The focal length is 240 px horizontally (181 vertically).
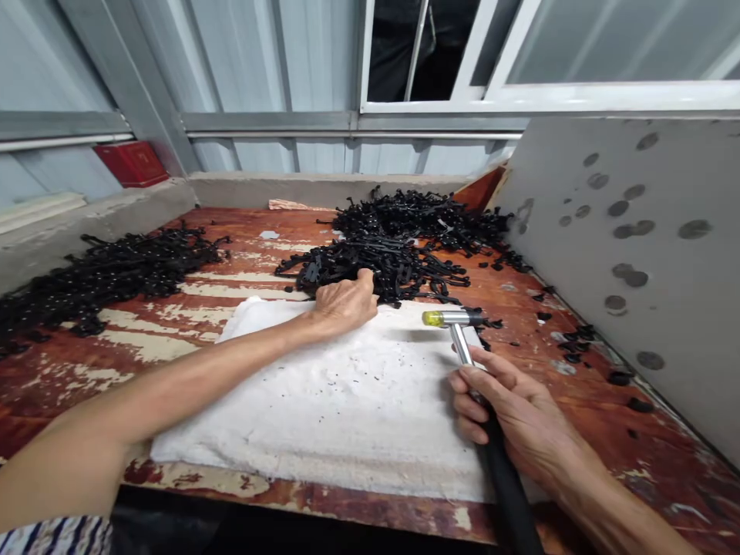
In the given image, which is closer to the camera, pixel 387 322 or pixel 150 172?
pixel 387 322

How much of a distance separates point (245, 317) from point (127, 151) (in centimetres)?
70.6

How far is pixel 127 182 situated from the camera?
583mm

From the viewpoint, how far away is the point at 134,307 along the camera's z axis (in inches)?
13.71

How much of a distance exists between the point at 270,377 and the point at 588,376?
384 mm

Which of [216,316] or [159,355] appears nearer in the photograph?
[159,355]

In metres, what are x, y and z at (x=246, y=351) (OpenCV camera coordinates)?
(-0.113, 0.091, 0.205)

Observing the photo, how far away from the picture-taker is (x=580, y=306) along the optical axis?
1.408 feet

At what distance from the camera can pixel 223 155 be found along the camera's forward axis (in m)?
0.752

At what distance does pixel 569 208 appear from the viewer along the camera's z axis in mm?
471

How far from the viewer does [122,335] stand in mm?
301

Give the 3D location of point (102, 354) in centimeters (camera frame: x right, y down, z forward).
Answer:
(-36.4, 14.0, 27.3)

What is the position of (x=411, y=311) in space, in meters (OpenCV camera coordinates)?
(0.060, 0.068, 0.375)

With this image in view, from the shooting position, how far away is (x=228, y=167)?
783 millimetres

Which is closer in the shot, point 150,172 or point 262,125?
point 150,172

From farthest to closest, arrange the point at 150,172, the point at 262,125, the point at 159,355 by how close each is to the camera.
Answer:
the point at 262,125, the point at 150,172, the point at 159,355

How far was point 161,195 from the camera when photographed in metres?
0.602

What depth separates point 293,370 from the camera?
270 mm

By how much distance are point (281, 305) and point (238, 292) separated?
0.110m

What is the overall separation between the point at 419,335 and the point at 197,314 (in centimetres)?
34.5

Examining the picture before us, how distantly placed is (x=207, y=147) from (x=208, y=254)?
1.942 feet

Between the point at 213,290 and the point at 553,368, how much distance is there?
0.531 metres

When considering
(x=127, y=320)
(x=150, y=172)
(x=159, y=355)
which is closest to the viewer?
(x=159, y=355)
